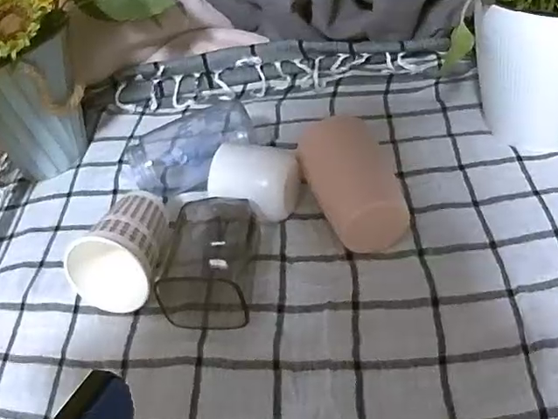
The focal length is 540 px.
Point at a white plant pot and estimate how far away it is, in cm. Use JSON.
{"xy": [540, 66], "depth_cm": 46.4}
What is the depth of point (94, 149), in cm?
61.3
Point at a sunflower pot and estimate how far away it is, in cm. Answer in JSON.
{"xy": [34, 114], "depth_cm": 51.1}
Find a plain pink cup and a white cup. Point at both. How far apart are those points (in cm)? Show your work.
Plain pink cup: at (345, 165), depth ≈ 44.6 cm
White cup: at (253, 173), depth ≈ 45.1 cm
Difference across the image ≈ 7.8 cm
Depth difference = 45.1 - 44.6 = 0.5 cm
Straight-line distance = sqrt(difference across the image^2 + depth difference^2) = sqrt(7.8^2 + 0.5^2) = 7.8 cm
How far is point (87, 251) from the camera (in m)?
0.39
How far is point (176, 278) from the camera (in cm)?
36.7
